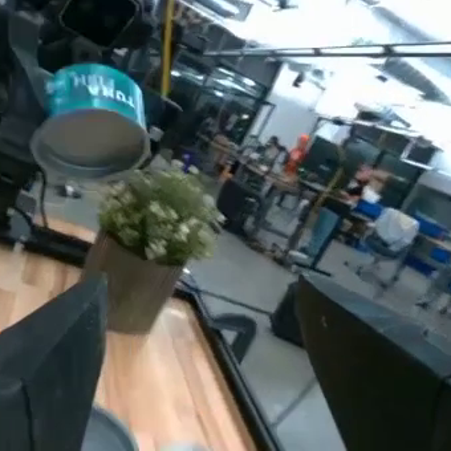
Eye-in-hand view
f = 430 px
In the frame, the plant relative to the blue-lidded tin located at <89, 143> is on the right.
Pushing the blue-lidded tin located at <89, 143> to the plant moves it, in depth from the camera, farther
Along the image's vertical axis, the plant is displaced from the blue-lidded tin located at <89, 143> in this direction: down.
